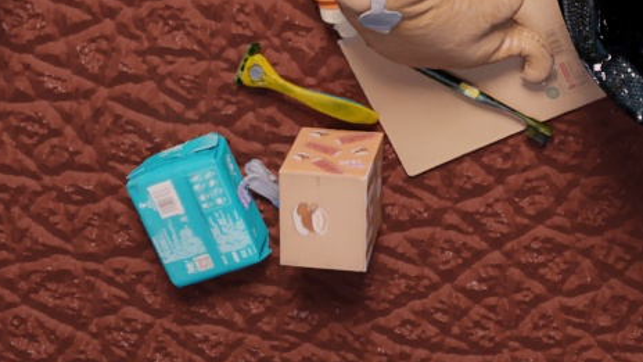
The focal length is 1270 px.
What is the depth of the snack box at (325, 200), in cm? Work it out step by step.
Edge pixels: (328, 128), (328, 269)
Physical size across the line of sight ≈ 12.5 cm
Apparent size = 269 - 128 = 141 px
Depth = focal length · physical size / apparent size = 1270 · 12.5 / 141 = 112.6 cm
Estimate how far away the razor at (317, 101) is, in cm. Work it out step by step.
Edge pixels: (241, 58), (375, 124)
Physical size across the line of sight ≈ 13.3 cm
Apparent size = √((375 - 241)² + (124 - 58)²) = 149 px
Depth = focal length · physical size / apparent size = 1270 · 13.3 / 149 = 113.4 cm
